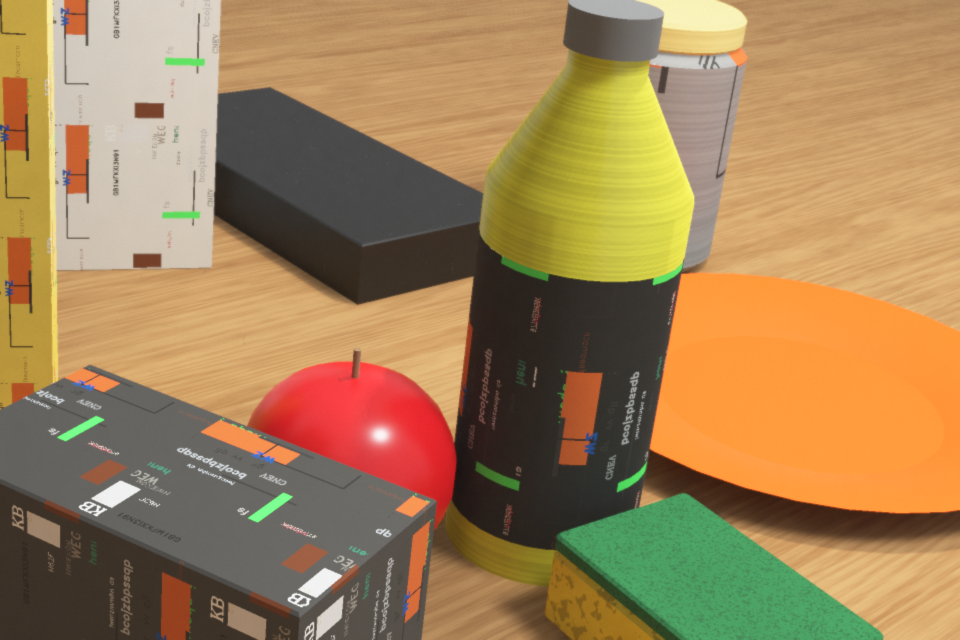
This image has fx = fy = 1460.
Question: Which is the more faraway one, the plate near (812, 394) or the bottle near (570, 302)?
1) the bottle
2) the plate
Answer: 2) the plate

Question: If I drew a straight line from the plate near (812, 394) to the bottle near (570, 302), how long would it be?
1) 49.8 cm
2) 23.1 cm
Answer: 2) 23.1 cm

Question: Kindly provide the distance between the spot at (864, 338) and the spot at (950, 413).
1) 12.1 cm
2) 6.9 cm
Answer: 2) 6.9 cm

Question: Of the two, the spot at (779, 249) and the spot at (803, 626), which is closest to the camera?
1) the spot at (779, 249)
2) the spot at (803, 626)
Answer: 2) the spot at (803, 626)

Question: depth from camera for the spot at (950, 413)
1) 91.5 cm
2) 64.7 cm
Answer: 2) 64.7 cm

Question: The box near (339, 199): more than 200 cm from the lens or not?
1) No
2) Yes
Answer: 1) No

Question: Estimate the camera's range to the spot at (655, 160).
1) 45.6 cm
2) 13.3 cm
3) 24.6 cm
Answer: 1) 45.6 cm

